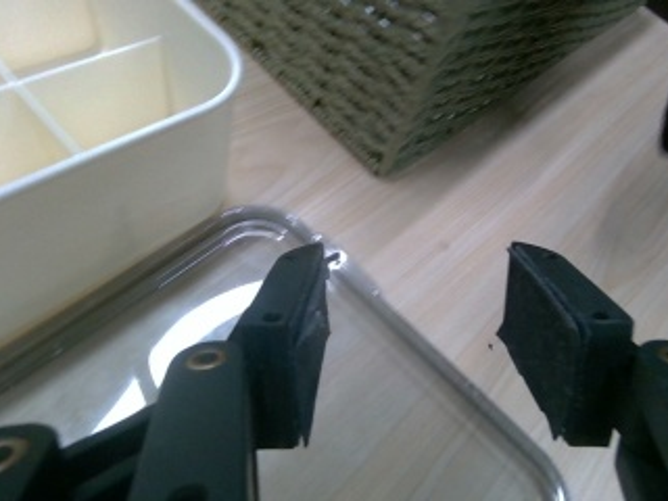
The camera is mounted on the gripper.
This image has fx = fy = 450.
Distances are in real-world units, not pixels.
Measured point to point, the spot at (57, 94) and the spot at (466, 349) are 202 mm apart.
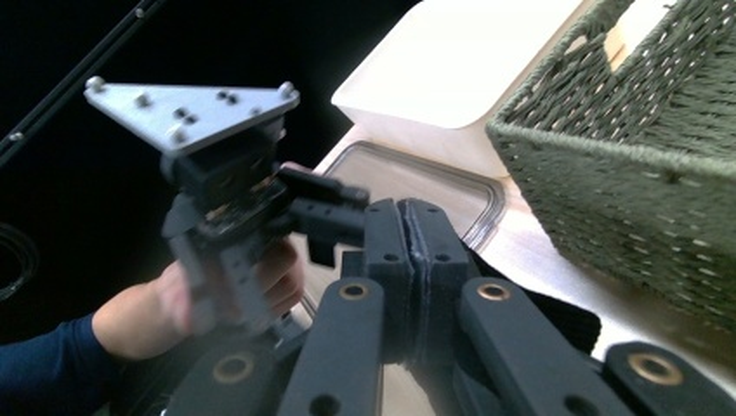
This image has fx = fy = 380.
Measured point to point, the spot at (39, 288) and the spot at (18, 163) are 393 mm apart.
